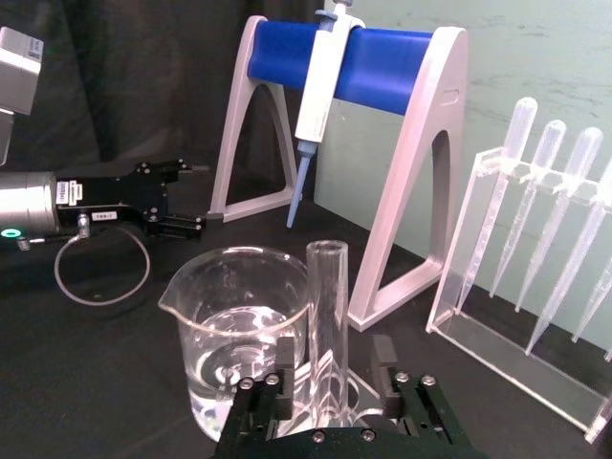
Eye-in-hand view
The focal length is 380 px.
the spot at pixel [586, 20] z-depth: 53 cm
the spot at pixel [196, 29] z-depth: 74 cm
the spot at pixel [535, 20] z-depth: 58 cm
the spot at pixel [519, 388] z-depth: 33 cm
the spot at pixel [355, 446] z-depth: 10 cm
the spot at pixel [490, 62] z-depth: 64 cm
